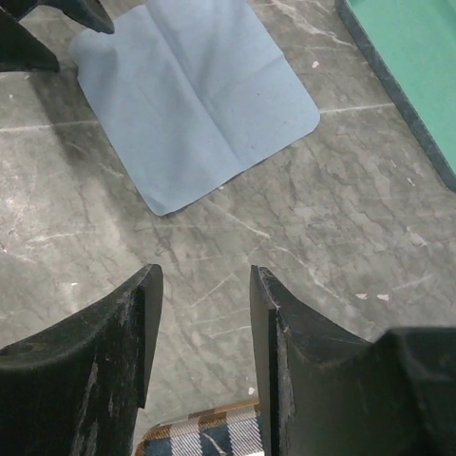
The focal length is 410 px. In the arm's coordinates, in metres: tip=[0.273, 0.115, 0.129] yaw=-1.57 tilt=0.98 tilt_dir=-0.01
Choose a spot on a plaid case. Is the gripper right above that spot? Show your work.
Plaid case: at (210, 432)
Going straight down, the gripper lands at: (211, 275)
Offset right in the picture ≈ 0.001 m
Offset up in the picture ≈ -0.088 m
Picture right, in the arm's axes = (cos(yaw), sin(yaw)) = (cos(-1.57), sin(-1.57)) = (0.001, -1.000)
Picture up, in the arm's axes = (-sin(yaw), cos(yaw)) = (1.000, 0.001)
Move = offset right × picture right + offset up × picture up = 0.001 × (0.001, -1.000) + (-0.088) × (1.000, 0.001) = (-0.088, -0.001) m
New position = tip + move = (0.273, 0.115) + (-0.088, -0.001) = (0.185, 0.114) m
Distance to move = √((-0.088)² + (-0.001)²) = 0.088 m
Lined up (within 0.02 m)? 0.088 ≥ 0.02, so no
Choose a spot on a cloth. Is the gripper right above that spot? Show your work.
Cloth: at (200, 104)
Going straight down, the gripper lands at: (211, 275)
Offset right in the picture ≈ -0.007 m
Offset up in the picture ≈ 0.115 m
Picture right, in the arm's axes = (cos(yaw), sin(yaw)) = (cos(-1.57), sin(-1.57)) = (0.001, -1.000)
Picture up, in the arm's axes = (-sin(yaw), cos(yaw)) = (1.000, 0.001)
Move = offset right × picture right + offset up × picture up = -0.007 × (0.001, -1.000) + 0.115 × (1.000, 0.001) = (0.115, 0.007) m
New position = tip + move = (0.273, 0.115) + (0.115, 0.007) = (0.388, 0.122) m
Distance to move = √(0.115² + 0.007²) = 0.115 m
Lined up (within 0.02 m)? 0.115 ≥ 0.02, so no
